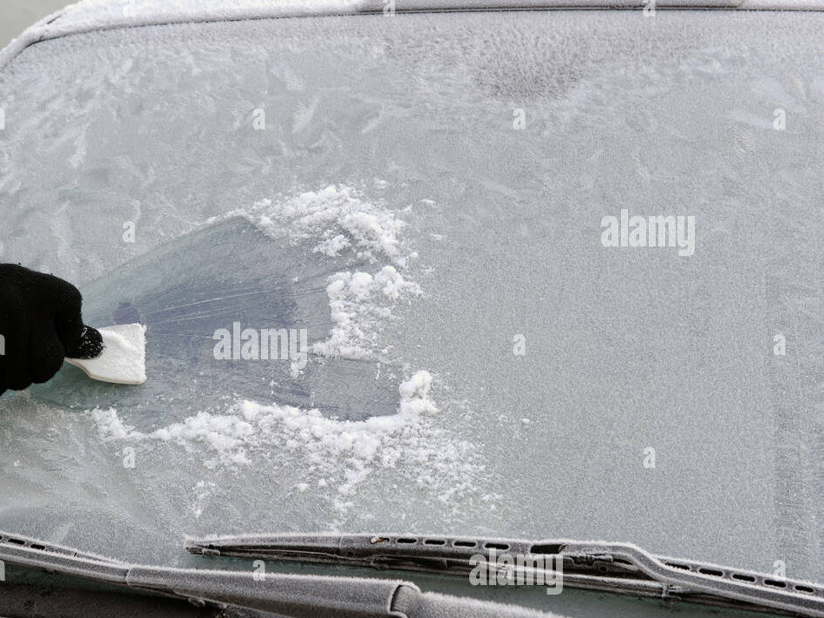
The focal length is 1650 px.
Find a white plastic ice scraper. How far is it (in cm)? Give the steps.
Position in the image: (118, 356)
Opposite edges: (88, 376), (146, 338)
Apparent size = sqrt((146 - 88)^2 + (376 - 338)^2) = 69 px
Physical size ≈ 5.4 cm
Distance from the camera = focal length * physical size / apparent size = 1650 * 5.4 / 69 = 129.1 cm
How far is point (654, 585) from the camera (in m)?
1.081
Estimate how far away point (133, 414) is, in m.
1.259
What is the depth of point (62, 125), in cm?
152.3
